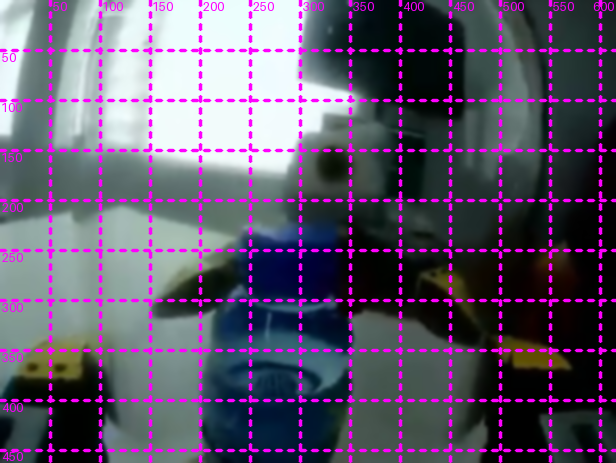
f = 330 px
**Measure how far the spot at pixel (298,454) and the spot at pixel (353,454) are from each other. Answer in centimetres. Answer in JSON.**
{"result_cm": 20.1}

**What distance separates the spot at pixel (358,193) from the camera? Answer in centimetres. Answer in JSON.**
{"result_cm": 22.4}

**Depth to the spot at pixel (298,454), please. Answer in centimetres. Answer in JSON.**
{"result_cm": 11.0}

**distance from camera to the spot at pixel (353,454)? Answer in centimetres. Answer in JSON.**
{"result_cm": 26.2}

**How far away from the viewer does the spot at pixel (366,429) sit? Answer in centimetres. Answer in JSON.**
{"result_cm": 29.6}

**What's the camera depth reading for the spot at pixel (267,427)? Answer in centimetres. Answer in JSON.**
{"result_cm": 10.7}

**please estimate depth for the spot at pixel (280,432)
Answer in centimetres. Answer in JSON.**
{"result_cm": 10.7}

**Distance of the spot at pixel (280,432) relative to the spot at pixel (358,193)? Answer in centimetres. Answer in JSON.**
{"result_cm": 16.0}

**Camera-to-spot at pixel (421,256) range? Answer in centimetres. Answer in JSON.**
{"result_cm": 18.6}

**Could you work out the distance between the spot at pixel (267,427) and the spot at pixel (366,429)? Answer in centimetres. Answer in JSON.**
{"result_cm": 24.2}

